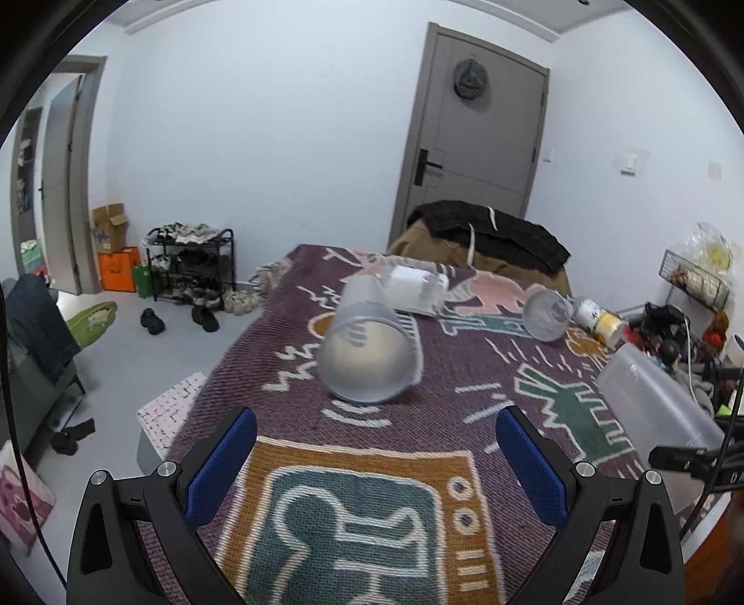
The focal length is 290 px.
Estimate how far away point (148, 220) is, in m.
1.558
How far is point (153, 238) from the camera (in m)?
1.387
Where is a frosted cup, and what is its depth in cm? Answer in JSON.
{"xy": [368, 358], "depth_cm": 25.1}
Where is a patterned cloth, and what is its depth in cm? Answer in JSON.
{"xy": [401, 500], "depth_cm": 17.7}
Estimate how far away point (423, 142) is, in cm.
145.7
